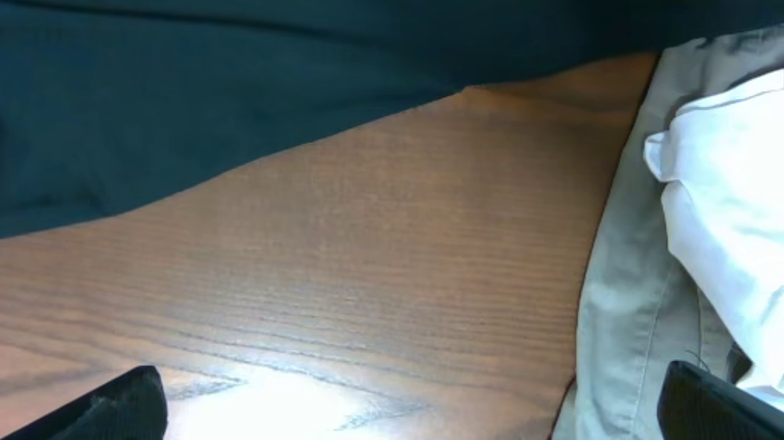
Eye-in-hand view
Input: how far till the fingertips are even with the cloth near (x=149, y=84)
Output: 25.6 centimeters.
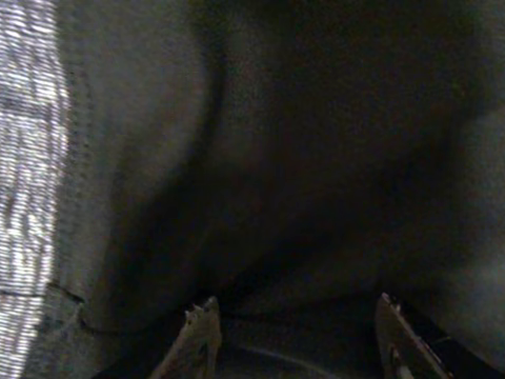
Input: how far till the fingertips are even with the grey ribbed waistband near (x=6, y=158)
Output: 1.2 centimeters.
